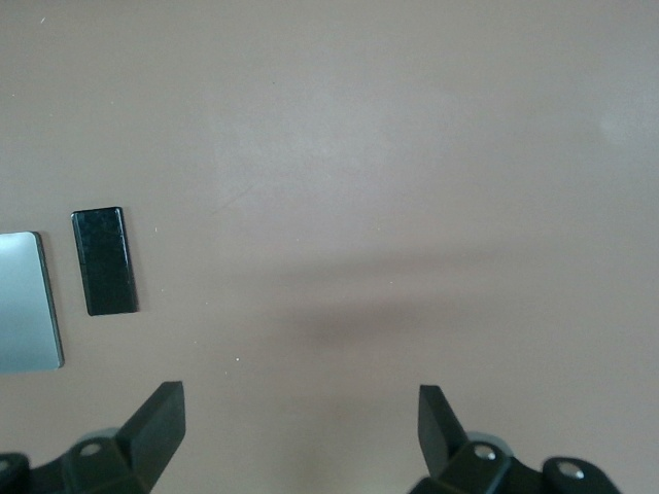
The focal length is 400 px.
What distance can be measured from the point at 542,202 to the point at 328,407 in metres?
0.44

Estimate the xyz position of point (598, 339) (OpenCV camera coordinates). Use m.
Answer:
(0.398, 0.135, 0.588)

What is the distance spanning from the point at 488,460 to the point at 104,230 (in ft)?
2.00

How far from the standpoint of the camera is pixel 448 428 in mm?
116

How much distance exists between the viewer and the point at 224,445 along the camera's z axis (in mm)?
619

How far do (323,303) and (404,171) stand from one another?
223 millimetres

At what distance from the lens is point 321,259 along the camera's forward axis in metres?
0.58

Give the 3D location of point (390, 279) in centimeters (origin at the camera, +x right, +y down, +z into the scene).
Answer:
(8.5, 4.5, 58.3)

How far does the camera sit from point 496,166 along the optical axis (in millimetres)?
560

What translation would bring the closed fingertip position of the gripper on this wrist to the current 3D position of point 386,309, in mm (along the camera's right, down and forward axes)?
(91, 30, 424)

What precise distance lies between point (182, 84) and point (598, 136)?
58.6 centimetres

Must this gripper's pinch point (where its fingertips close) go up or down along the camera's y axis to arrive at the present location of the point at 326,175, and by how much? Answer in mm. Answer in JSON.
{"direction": "up", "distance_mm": 163}

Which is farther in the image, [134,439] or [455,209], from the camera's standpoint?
[455,209]

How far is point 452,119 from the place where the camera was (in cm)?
55.3

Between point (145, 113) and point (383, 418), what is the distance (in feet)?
1.86

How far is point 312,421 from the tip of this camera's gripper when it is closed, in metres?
0.49

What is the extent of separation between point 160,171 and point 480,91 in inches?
18.28

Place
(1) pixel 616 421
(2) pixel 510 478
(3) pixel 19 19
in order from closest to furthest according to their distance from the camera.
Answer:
(2) pixel 510 478 → (3) pixel 19 19 → (1) pixel 616 421

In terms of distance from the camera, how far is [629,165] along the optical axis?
1.826 feet

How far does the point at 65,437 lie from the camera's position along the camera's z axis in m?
0.62

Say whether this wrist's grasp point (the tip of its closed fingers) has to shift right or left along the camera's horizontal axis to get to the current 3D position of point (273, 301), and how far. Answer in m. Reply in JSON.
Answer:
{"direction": "left", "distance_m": 0.076}

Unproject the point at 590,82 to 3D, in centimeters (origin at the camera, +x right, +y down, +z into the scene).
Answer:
(35.6, -22.8, 54.3)

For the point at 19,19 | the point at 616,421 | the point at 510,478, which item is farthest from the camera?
the point at 616,421

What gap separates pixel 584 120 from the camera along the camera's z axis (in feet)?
1.80

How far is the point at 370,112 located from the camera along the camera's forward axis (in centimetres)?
55.4
